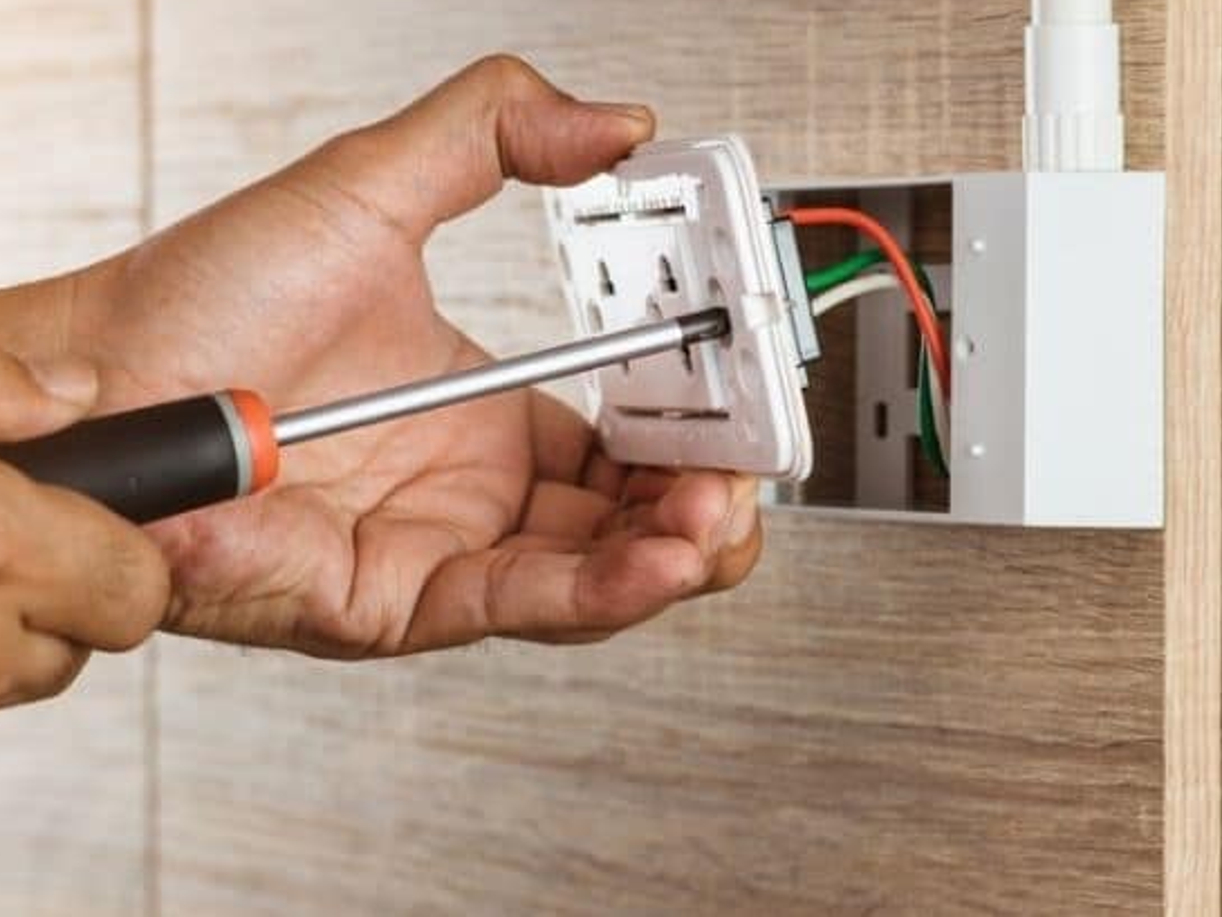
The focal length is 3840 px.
Operator: Checking: how far is the red wire located at (902,276) from the screwdriver located at (252,436) (centimeters)?
Robot: 15.2
Operator: The red wire located at (902,276): how wide (centimeters)?
Robot: 0.3
